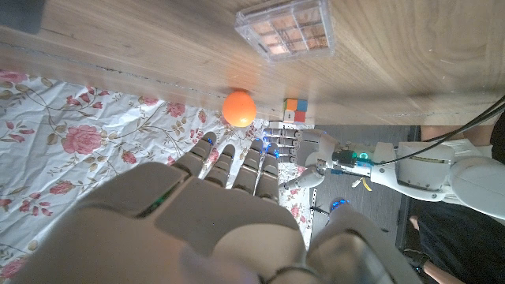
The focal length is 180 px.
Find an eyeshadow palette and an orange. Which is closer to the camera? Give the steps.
Eyeshadow palette: pixel (285, 28), depth ≈ 15.1 cm
Orange: pixel (239, 106), depth ≈ 37.6 cm
Comparison: 15.1 < 37.6
Answer: eyeshadow palette
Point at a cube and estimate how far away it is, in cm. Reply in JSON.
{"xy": [298, 113], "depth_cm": 41.7}
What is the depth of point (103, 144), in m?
0.543
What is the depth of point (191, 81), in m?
0.356
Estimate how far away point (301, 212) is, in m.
1.130
